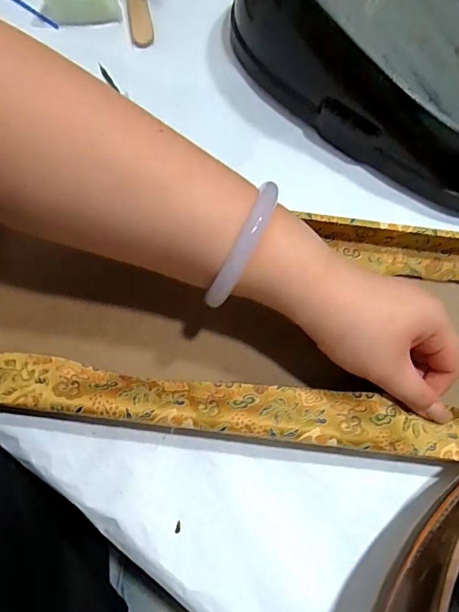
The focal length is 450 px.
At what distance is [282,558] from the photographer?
291 mm

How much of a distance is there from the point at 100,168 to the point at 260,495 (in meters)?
0.23

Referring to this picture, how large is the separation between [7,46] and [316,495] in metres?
0.32

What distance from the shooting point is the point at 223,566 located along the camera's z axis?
0.956 ft

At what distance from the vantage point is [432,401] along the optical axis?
288 millimetres

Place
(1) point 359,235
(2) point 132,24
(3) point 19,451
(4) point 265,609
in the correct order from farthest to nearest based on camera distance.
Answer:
(2) point 132,24, (1) point 359,235, (3) point 19,451, (4) point 265,609

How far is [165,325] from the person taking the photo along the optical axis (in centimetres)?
34.5

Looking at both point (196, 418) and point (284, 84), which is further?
point (284, 84)

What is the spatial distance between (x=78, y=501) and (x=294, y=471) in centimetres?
15.6

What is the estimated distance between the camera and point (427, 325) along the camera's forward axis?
273 mm

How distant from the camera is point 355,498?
304 millimetres

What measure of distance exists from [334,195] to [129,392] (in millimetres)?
244

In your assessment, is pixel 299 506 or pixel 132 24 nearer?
pixel 299 506

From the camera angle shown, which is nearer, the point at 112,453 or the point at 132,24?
the point at 112,453

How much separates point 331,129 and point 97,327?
251 mm

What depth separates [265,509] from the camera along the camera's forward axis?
0.30 meters

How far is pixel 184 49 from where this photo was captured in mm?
432

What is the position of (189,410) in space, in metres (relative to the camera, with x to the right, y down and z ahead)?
(-0.026, 0.072, 0.295)

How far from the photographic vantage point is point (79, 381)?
31.1 centimetres

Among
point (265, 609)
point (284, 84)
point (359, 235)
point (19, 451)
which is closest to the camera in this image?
point (265, 609)

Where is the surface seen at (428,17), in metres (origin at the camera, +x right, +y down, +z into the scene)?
(0.158, -0.224, 0.377)

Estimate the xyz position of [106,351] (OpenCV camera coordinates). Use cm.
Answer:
(-9.3, 3.7, 34.1)

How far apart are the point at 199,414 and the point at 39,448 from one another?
124 mm
